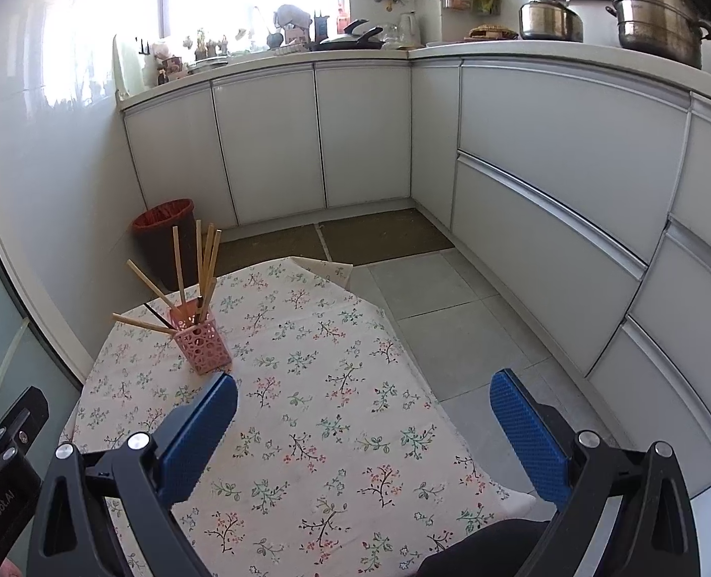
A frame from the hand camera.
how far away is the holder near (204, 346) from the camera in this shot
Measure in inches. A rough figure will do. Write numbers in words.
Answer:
eighteen inches
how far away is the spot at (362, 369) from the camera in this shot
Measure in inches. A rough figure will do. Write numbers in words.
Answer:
eighteen inches
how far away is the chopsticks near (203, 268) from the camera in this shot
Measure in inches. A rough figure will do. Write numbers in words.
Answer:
eighteen inches
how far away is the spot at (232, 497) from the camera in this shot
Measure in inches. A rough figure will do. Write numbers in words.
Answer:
twelve inches
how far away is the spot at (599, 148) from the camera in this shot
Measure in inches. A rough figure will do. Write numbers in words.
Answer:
sixteen inches
